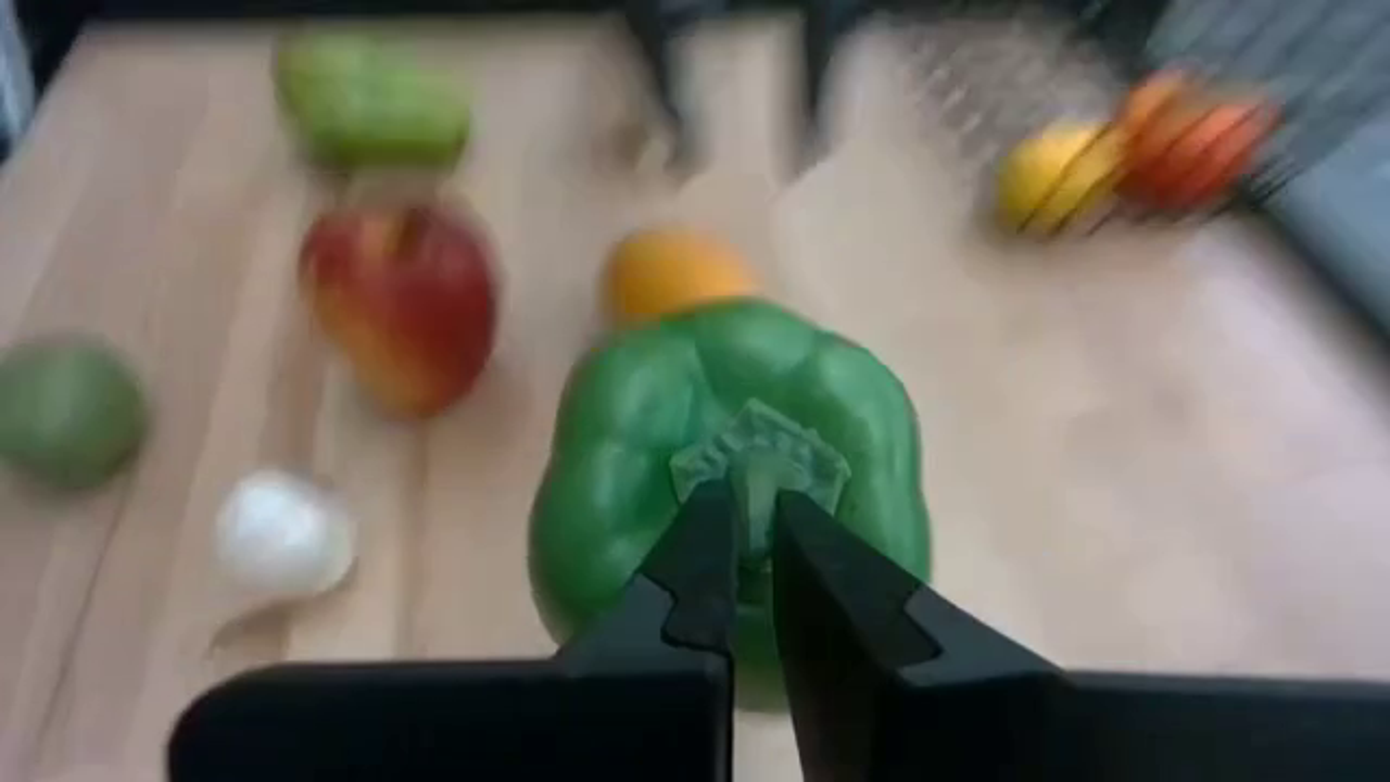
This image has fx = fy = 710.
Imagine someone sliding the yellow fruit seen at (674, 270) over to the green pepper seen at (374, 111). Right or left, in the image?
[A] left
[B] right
A
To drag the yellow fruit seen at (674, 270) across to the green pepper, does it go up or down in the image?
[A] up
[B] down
A
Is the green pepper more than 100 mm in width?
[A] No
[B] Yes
A
